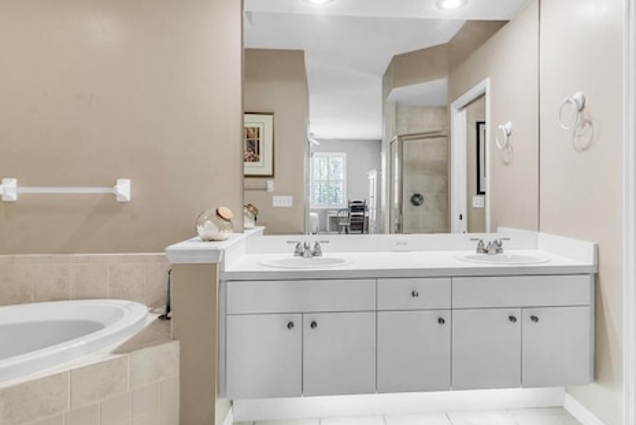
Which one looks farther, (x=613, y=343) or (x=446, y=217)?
(x=446, y=217)

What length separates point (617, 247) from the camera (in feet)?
5.76

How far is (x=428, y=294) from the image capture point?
1927 mm

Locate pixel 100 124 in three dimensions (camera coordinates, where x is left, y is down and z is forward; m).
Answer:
(1.10, -0.44, 2.44)

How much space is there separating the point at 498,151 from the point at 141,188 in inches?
76.7

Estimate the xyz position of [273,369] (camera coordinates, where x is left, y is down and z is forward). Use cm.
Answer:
(19, 67, 191)

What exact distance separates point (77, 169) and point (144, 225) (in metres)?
0.43

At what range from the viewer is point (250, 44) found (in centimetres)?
246

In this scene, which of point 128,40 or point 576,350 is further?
point 128,40

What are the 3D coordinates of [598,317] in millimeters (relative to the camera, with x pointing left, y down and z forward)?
(-1289, 481, 1914)

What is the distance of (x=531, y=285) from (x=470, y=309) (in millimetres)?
299

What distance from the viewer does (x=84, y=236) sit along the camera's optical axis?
245cm

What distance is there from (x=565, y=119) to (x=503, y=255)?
74cm

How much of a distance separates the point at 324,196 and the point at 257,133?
488mm

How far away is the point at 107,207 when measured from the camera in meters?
2.45

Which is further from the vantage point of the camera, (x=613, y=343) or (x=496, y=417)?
(x=496, y=417)

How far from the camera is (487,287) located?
1.92 m

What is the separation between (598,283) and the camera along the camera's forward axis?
191 cm

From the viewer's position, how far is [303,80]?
8.26ft

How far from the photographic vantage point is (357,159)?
2.44 meters

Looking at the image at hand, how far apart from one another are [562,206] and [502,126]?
58cm
